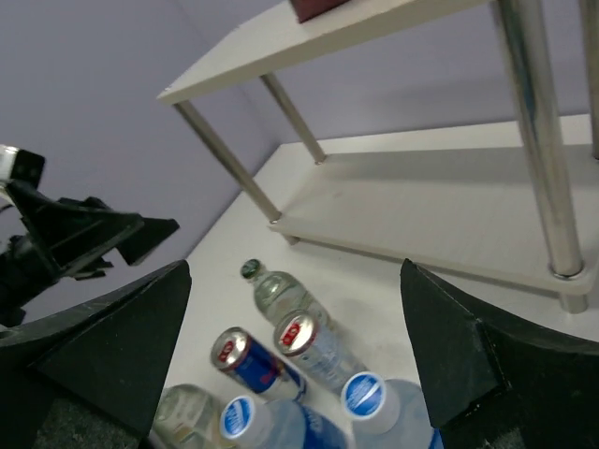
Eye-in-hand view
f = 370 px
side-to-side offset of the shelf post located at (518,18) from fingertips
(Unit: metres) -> My estimate is 0.124 m to the right.
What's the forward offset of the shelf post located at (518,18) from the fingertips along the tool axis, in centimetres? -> The shelf post located at (518,18) is 14.0 cm ahead.
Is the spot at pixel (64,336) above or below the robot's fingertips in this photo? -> The spot at pixel (64,336) appears below the robot's fingertips in the photo.
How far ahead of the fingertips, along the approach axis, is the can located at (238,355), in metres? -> 0.064 m forward.
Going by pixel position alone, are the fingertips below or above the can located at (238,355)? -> The fingertips appear above the can located at (238,355) in the camera image.
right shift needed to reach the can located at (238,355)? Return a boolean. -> False
